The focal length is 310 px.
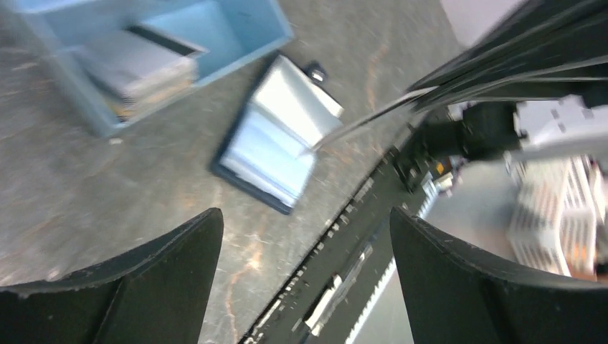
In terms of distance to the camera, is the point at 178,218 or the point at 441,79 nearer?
the point at 441,79

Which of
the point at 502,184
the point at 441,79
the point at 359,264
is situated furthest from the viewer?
the point at 502,184

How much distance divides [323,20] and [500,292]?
0.413 meters

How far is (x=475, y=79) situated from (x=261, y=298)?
0.285 metres

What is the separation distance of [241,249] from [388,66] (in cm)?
35.7

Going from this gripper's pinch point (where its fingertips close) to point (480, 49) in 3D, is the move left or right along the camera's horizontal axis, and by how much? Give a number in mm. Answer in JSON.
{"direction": "right", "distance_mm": 68}

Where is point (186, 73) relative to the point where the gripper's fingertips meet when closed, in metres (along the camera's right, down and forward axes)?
(-0.085, -0.089, 0.069)

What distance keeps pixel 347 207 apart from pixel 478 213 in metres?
0.374

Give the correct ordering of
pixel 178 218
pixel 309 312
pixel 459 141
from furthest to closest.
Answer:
pixel 459 141
pixel 309 312
pixel 178 218

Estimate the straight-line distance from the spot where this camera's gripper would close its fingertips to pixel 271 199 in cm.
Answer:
18.5

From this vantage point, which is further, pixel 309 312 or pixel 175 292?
pixel 309 312

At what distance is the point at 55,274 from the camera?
222 millimetres

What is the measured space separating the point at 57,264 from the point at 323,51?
350mm

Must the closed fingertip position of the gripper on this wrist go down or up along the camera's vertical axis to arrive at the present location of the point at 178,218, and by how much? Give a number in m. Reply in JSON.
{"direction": "down", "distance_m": 0.023}

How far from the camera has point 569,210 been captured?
86.7 centimetres

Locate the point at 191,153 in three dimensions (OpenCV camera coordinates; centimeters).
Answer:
(-11.0, -1.8, 28.8)

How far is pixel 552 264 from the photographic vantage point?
0.645 m

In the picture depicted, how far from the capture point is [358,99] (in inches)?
17.21

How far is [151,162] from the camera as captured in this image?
267 mm

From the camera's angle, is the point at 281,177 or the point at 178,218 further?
the point at 281,177

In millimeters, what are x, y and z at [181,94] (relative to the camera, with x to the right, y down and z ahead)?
(-90, -55, 218)

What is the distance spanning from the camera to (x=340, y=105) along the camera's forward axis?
415 mm

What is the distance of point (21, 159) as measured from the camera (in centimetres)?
21.5

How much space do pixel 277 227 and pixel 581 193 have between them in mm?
912

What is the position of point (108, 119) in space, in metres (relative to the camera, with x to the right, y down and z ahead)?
(-0.124, -0.033, 0.191)

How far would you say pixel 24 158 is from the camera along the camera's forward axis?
0.710 ft

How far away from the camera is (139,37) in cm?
24.3
